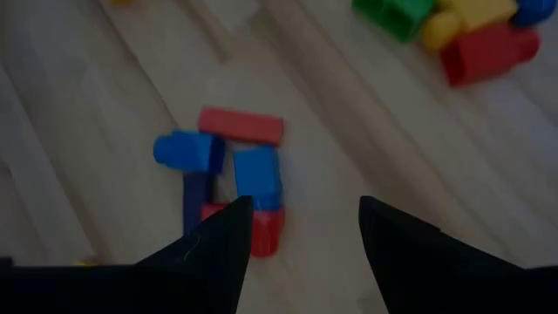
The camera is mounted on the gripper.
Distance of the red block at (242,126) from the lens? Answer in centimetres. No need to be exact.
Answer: about 25 centimetres
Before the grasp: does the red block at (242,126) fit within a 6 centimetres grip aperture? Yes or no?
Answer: yes
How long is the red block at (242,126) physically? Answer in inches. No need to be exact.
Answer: about 3 inches
